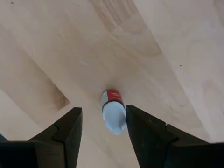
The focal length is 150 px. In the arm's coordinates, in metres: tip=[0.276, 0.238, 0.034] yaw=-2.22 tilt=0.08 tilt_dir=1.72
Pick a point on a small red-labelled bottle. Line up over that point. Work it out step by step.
Small red-labelled bottle: at (113, 111)
Where the gripper would land: (104, 108)
Gap right in the image ≈ 0.006 m
Gap up in the image ≈ 0.000 m
Image right, in the arm's axes = (cos(yaw), sin(yaw)) = (cos(-2.22), sin(-2.22)) = (-0.605, -0.797)
Image up, in the arm's axes = (-sin(yaw), cos(yaw)) = (0.797, -0.605)
Move = gap right * image right + gap up * image up = 0.006 * (-0.605, -0.797) + 0.000 * (0.797, -0.605) = (-0.004, -0.005) m
New position = tip + move = (0.276, 0.238) + (-0.004, -0.005) = (0.272, 0.233) m
Length of the move = sqrt((-0.004)^2 + (-0.005)^2) = 0.006 m
Lined up already (within 0.02 m)? 0.006 < 0.02, so yes
